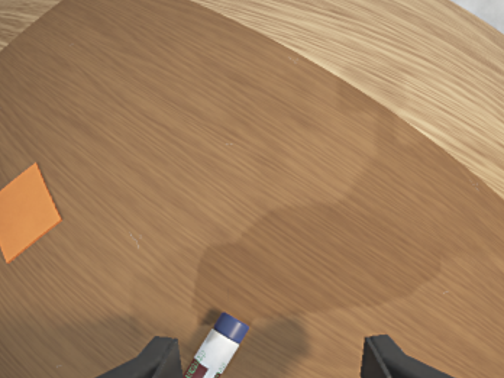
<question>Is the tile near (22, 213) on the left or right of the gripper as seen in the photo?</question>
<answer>Left.</answer>
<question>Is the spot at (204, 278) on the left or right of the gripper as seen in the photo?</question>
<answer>Left.</answer>
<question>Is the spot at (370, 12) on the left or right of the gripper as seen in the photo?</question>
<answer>Right.</answer>
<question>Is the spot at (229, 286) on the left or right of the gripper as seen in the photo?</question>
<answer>Left.</answer>
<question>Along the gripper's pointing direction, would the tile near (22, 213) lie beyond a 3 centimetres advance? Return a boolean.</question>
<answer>True</answer>
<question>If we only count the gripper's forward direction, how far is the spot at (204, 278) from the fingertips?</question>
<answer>5.1 centimetres.</answer>
